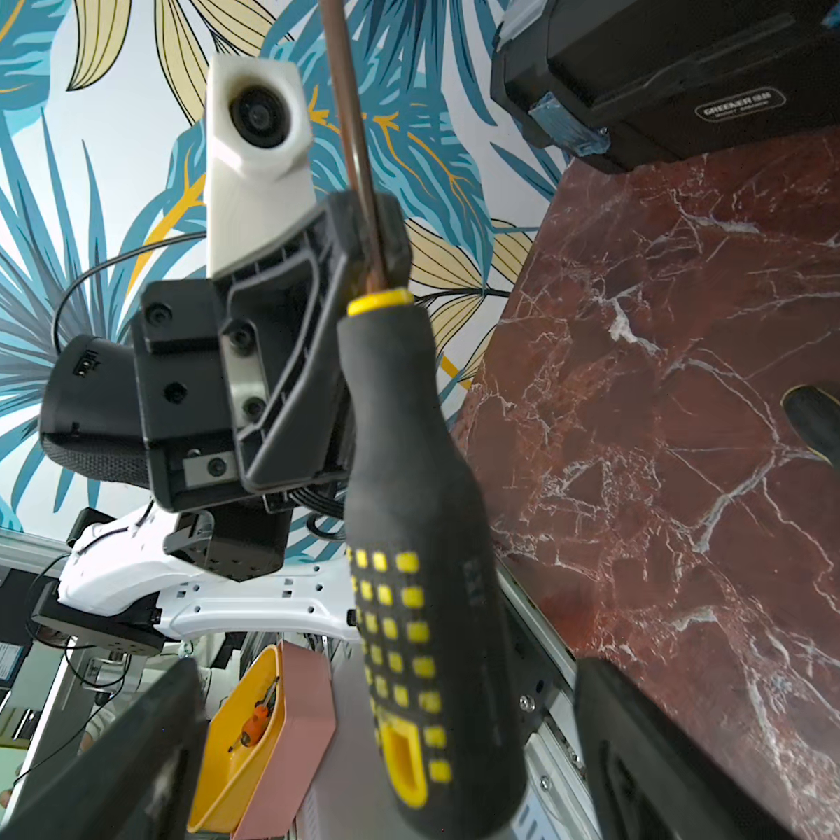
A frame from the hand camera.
to point at the screwdriver near (x=418, y=529) how must the gripper move in left right and up down
Measure in cm. Needs 0.5 cm right and 3.6 cm up to point at the screwdriver near (x=418, y=529).
